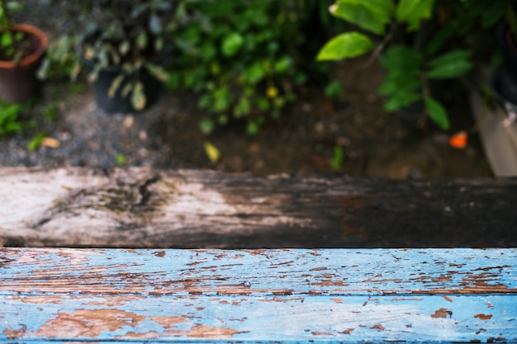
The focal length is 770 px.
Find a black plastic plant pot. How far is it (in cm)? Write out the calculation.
Position in the image: (118, 96)
Edge pixels: (78, 54), (155, 102)
Apparent size = √((155 − 78)² + (102 − 54)²) = 91 px
Real size ≈ 26.6 cm
Depth = focal length × real size / apparent size = 770 × 26.6 / 91 = 225.1 cm
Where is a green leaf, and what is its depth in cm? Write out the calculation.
Position in the image: (345, 46)
Edge pixels: (318, 54), (371, 40)
Apparent size = √((371 − 318)² + (54 − 40)²) = 55 px
Real size ≈ 10.4 cm
Depth = focal length × real size / apparent size = 770 × 10.4 / 55 = 145.6 cm
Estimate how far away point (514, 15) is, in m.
1.613
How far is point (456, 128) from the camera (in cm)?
217.0
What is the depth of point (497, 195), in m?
1.355
